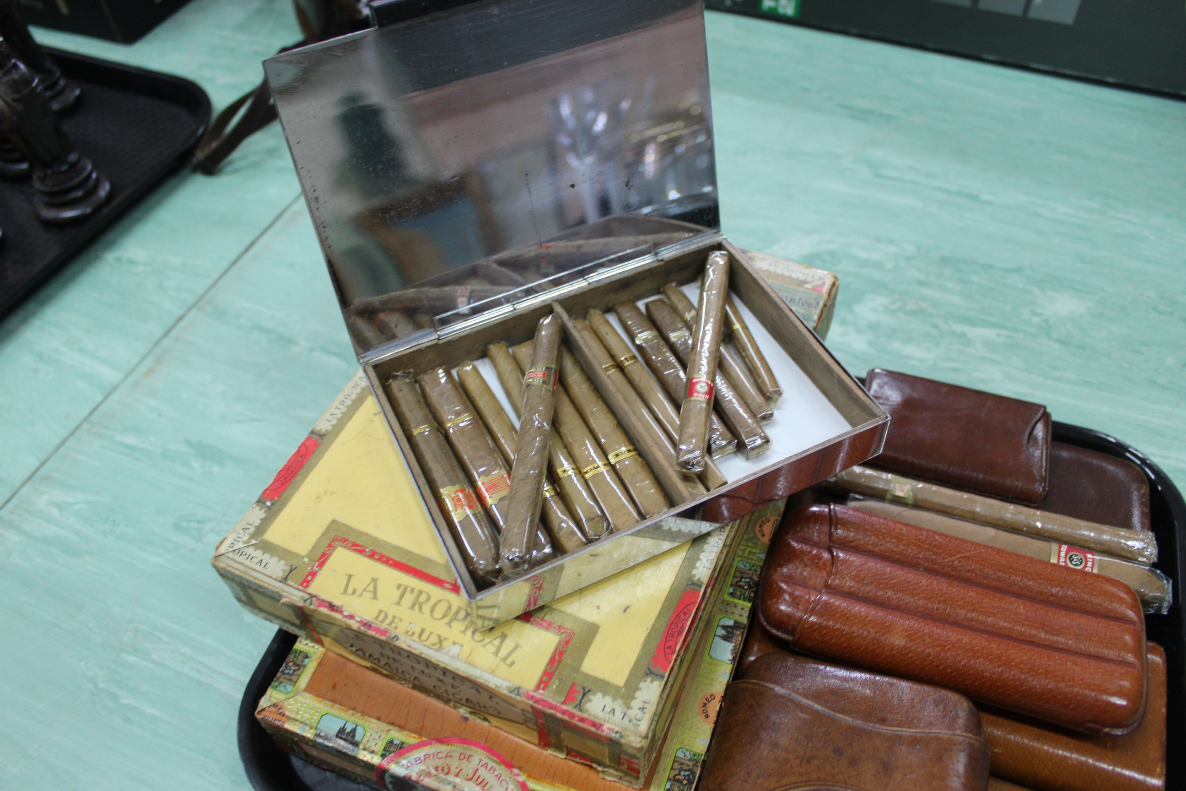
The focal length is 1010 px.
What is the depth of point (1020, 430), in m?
0.415
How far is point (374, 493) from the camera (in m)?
0.364
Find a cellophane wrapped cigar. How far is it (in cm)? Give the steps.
Location: (999, 512)
Opposite edges: (828, 479), (1155, 550)
Size in pixels = √((1155 − 828)² + (550 − 479)²) = 335 px
True size ≈ 13.0 cm
Depth = focal length × true size ÷ size in pixels = 1010 × 13.0 ÷ 335 = 39.2 cm
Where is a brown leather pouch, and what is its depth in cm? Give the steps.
Location: (958, 615)
Opposite edges: (770, 559), (1143, 673)
Size in pixels = √((1143 − 770)² + (673 − 559)²) = 390 px
True size ≈ 13.3 cm
Depth = focal length × true size ÷ size in pixels = 1010 × 13.3 ÷ 390 = 34.4 cm
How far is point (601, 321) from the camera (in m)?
0.406
